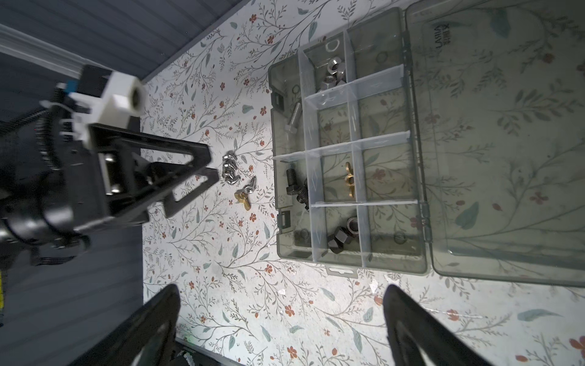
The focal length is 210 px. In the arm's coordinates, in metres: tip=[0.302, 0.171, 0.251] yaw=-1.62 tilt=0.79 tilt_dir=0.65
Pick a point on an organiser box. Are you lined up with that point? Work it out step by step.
Organiser box: pixel (394, 253)
Spot straight below the gripper: (365, 235)
Gap right in the image ≈ 0.028 m
Gap up in the image ≈ -0.026 m
Image right, in the arm's axes = (cos(yaw), sin(yaw)) = (cos(-1.62), sin(-1.62)) = (-0.049, -0.999)
Image up, in the arm's axes = (-sin(yaw), cos(yaw)) = (0.999, -0.049)
Move = gap right * image right + gap up * image up = 0.028 * (-0.049, -0.999) + (-0.026) * (0.999, -0.049) = (-0.027, -0.027) m
Target = tip + move = (0.302, 0.171) + (-0.027, -0.027) = (0.275, 0.144) m
Distance to move = sqrt((-0.027)^2 + (-0.027)^2) = 0.038 m
Lined up (within 0.02 m)? 0.038 >= 0.02, so no
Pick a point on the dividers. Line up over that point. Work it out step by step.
Dividers: pixel (353, 111)
Spot straight below the gripper: (365, 235)
Gap right in the image ≈ -0.009 m
Gap up in the image ≈ 0.156 m
Image right, in the arm's axes = (cos(yaw), sin(yaw)) = (cos(-1.62), sin(-1.62)) = (-0.049, -0.999)
Image up, in the arm's axes = (-sin(yaw), cos(yaw)) = (0.999, -0.049)
Move = gap right * image right + gap up * image up = -0.009 * (-0.049, -0.999) + 0.156 * (0.999, -0.049) = (0.156, 0.001) m
Target = tip + move = (0.302, 0.171) + (0.156, 0.001) = (0.458, 0.172) m
Distance to move = sqrt(0.156^2 + 0.001^2) = 0.156 m
Lined up to begin with (within 0.02 m)? 0.156 >= 0.02, so no
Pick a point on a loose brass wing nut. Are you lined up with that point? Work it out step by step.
Loose brass wing nut: pixel (241, 201)
Spot straight below the gripper: (365, 235)
Gap right in the image ≈ -0.238 m
Gap up in the image ≈ 0.042 m
Image right, in the arm's axes = (cos(yaw), sin(yaw)) = (cos(-1.62), sin(-1.62)) = (-0.049, -0.999)
Image up, in the arm's axes = (-sin(yaw), cos(yaw)) = (0.999, -0.049)
Move = gap right * image right + gap up * image up = -0.238 * (-0.049, -0.999) + 0.042 * (0.999, -0.049) = (0.054, 0.236) m
Target = tip + move = (0.302, 0.171) + (0.054, 0.236) = (0.356, 0.407) m
Distance to move = sqrt(0.054^2 + 0.236^2) = 0.242 m
Lined up (within 0.02 m)? 0.242 >= 0.02, so no
